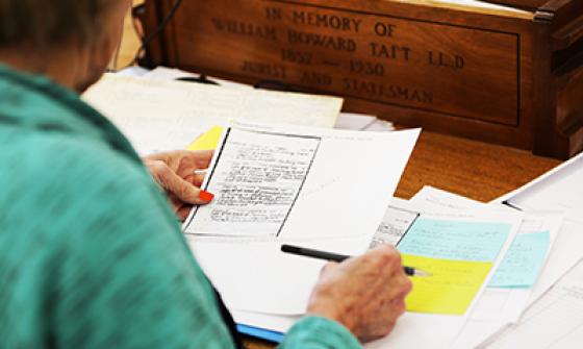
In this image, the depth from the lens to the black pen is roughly 1.3 meters.
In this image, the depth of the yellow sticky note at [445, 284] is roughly 1.3 meters.
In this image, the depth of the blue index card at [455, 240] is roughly 1.4 meters.
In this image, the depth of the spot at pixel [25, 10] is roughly 1.0 meters.
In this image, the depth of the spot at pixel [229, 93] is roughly 1.7 meters.
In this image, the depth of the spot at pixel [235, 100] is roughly 1.7 meters.
